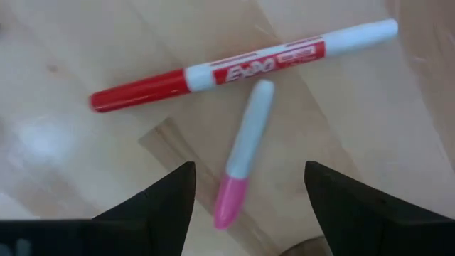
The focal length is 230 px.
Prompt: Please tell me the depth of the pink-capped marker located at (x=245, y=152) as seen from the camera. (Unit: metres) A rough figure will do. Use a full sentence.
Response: From where the picture was taken, the pink-capped marker located at (x=245, y=152) is about 0.12 m away.

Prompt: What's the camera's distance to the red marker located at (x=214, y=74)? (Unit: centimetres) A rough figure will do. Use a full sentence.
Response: Looking through the camera, the red marker located at (x=214, y=74) is about 10 cm away.

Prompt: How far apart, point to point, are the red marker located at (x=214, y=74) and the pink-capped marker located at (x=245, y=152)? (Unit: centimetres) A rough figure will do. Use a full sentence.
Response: The distance of the red marker located at (x=214, y=74) from the pink-capped marker located at (x=245, y=152) is about 4 cm.

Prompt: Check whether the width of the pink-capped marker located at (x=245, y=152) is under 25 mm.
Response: Yes

